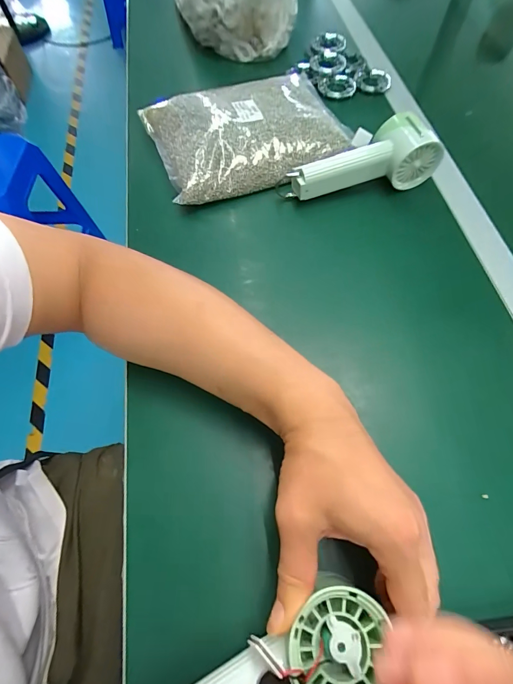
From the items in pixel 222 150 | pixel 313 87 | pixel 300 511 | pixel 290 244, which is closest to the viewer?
pixel 300 511

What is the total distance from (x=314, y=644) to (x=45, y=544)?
32.1 centimetres

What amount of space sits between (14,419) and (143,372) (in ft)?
3.371

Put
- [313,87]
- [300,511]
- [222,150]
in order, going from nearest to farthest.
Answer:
[300,511] < [222,150] < [313,87]

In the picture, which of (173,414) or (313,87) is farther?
(313,87)

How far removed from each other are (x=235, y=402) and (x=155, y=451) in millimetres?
108

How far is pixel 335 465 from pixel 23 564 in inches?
10.68

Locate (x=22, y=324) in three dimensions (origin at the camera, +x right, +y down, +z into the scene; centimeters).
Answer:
(-17.2, -1.3, 25.4)

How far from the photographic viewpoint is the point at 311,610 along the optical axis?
210 millimetres

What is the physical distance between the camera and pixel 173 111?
0.447m

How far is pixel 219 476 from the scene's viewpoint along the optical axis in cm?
30.7

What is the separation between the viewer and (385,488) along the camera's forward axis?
0.674ft

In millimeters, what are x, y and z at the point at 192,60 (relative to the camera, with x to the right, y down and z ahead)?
(-124, -544, 667)

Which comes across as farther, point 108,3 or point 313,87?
point 108,3

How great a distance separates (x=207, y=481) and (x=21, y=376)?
42.68 inches

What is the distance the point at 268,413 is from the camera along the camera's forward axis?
24.4 centimetres

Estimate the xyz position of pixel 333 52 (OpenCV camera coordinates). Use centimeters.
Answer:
(12.1, -45.7, 54.5)

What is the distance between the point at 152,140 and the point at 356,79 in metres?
0.324

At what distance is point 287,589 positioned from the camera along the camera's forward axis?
205mm

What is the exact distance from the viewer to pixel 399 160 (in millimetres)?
397

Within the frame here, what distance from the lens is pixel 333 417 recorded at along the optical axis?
227 millimetres

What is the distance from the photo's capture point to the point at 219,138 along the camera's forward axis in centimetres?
42.0

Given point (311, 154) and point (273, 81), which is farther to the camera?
point (273, 81)
